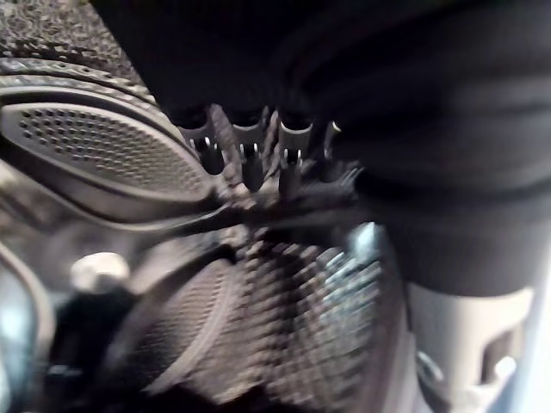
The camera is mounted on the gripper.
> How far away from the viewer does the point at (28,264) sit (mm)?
Approximately 160 millimetres.
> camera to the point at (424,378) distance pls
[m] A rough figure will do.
Approximately 0.08 metres.
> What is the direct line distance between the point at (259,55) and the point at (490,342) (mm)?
Approximately 83 millimetres.
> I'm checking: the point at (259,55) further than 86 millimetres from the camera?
No.
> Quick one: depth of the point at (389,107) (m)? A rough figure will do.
Approximately 0.05 metres.
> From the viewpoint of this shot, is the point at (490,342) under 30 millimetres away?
No.
